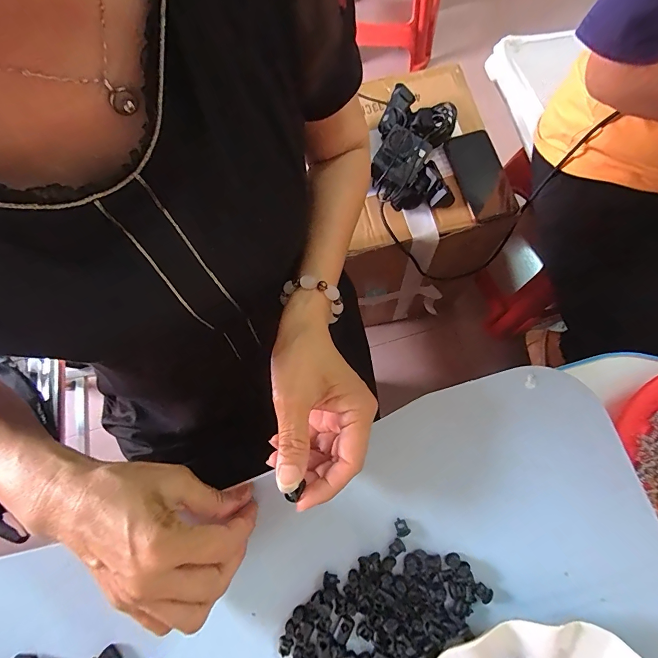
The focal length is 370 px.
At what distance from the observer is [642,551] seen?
0.812ft

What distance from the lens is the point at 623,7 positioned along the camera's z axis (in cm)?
33.5

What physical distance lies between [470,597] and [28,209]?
1.120 feet

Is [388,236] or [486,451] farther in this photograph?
[388,236]

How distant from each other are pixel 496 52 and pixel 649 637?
0.866 metres

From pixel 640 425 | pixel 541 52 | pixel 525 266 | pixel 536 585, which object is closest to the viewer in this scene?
pixel 536 585

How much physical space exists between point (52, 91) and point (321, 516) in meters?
0.296

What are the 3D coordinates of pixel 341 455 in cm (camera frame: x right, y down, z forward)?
(0.8, 8.4, 24.6)

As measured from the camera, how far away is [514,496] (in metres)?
0.268

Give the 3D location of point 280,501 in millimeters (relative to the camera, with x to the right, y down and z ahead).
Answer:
(-38, 134, 289)

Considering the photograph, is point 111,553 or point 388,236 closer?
point 111,553

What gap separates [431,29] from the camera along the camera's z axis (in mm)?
1125

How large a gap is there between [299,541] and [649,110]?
1.701 ft

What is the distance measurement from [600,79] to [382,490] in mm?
463

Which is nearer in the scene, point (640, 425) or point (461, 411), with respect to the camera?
point (461, 411)

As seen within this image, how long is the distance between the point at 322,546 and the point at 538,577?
0.493 feet

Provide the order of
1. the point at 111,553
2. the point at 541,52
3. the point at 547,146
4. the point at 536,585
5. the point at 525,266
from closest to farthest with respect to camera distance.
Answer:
1. the point at 111,553
2. the point at 536,585
3. the point at 547,146
4. the point at 541,52
5. the point at 525,266

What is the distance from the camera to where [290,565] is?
0.277 metres

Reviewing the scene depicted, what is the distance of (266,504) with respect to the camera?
29.0cm

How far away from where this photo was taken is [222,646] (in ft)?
0.876

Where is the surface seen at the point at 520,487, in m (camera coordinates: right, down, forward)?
(0.139, 0.115, 0.269)

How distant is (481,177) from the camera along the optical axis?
849mm

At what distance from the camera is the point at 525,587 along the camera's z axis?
253 mm
